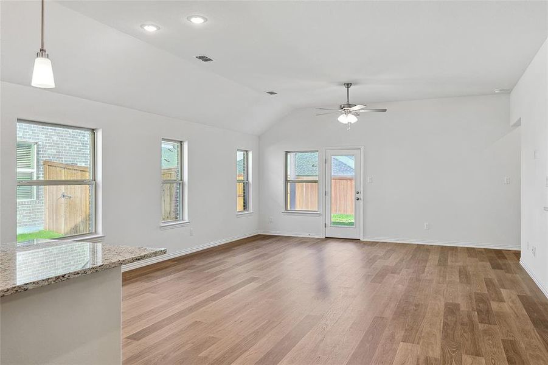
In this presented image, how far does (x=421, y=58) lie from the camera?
516cm

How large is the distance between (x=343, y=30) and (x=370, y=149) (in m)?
4.55

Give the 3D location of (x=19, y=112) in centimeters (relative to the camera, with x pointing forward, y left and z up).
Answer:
(434, 271, 74)

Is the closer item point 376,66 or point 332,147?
point 376,66

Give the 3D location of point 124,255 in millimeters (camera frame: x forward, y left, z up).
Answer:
(2074, 759, -373)

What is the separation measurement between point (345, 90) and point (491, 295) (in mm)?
4115

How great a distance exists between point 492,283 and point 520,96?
2945 mm

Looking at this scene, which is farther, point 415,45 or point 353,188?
point 353,188

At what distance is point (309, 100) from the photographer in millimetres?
8094

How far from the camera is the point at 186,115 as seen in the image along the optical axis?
6.81 m

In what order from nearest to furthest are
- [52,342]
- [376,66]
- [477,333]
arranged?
[52,342] < [477,333] < [376,66]

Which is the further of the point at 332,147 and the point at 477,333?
the point at 332,147

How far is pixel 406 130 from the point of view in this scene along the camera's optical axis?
815 cm

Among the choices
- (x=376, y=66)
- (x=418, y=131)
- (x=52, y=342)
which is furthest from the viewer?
(x=418, y=131)

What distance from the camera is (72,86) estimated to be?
475cm

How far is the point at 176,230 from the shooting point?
22.2 ft

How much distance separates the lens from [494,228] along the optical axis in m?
7.55

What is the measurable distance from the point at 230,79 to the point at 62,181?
2831 millimetres

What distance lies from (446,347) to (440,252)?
14.2ft

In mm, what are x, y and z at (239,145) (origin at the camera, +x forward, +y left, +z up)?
(8703, 741, 787)

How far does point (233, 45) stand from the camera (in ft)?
15.4

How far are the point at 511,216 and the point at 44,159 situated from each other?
7551 millimetres

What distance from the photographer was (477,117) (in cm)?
764
